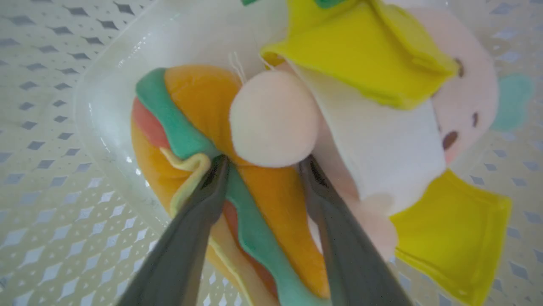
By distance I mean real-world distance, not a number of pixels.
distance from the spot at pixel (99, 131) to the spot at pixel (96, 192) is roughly 1.9 inches
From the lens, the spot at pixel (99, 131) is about 6.3 inches away.
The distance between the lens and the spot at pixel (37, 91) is 4.7 inches.
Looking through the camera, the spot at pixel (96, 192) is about 5.9 inches away.
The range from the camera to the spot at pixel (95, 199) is 5.9 inches.
